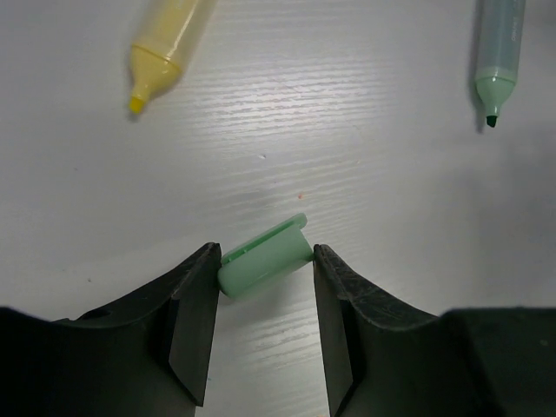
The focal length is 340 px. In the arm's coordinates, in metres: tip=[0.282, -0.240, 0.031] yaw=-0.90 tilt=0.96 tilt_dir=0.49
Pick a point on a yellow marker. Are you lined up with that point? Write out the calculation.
Yellow marker: at (165, 43)
Going straight down, the gripper lands at: (266, 250)
Error right in the picture ≈ -0.044 m
Error up in the picture ≈ 0.088 m
Picture right, in the arm's axes = (cos(yaw), sin(yaw)) = (cos(-0.90), sin(-0.90)) = (0.622, -0.783)
Picture up, in the arm's axes = (-sin(yaw), cos(yaw)) = (0.783, 0.622)
Move = error right * picture right + error up * picture up = -0.044 * (0.622, -0.783) + 0.088 * (0.783, 0.622) = (0.042, 0.089) m
New position = tip + move = (0.282, -0.240) + (0.042, 0.089) = (0.324, -0.151) m
Distance to move = sqrt(0.042^2 + 0.089^2) = 0.098 m
Lined up (within 0.02 m)? 0.098 >= 0.02, so no
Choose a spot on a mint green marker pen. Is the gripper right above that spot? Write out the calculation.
Mint green marker pen: at (502, 15)
Going straight down, the gripper lands at: (266, 250)
Error right in the picture ≈ 0.143 m
Error up in the picture ≈ 0.133 m
Picture right, in the arm's axes = (cos(yaw), sin(yaw)) = (cos(-0.90), sin(-0.90)) = (0.622, -0.783)
Picture up, in the arm's axes = (-sin(yaw), cos(yaw)) = (0.783, 0.622)
Move = error right * picture right + error up * picture up = 0.143 * (0.622, -0.783) + 0.133 * (0.783, 0.622) = (0.193, -0.029) m
New position = tip + move = (0.282, -0.240) + (0.193, -0.029) = (0.475, -0.269) m
Distance to move = sqrt(0.193^2 + (-0.029)^2) = 0.195 m
Lined up (within 0.02 m)? 0.195 >= 0.02, so no
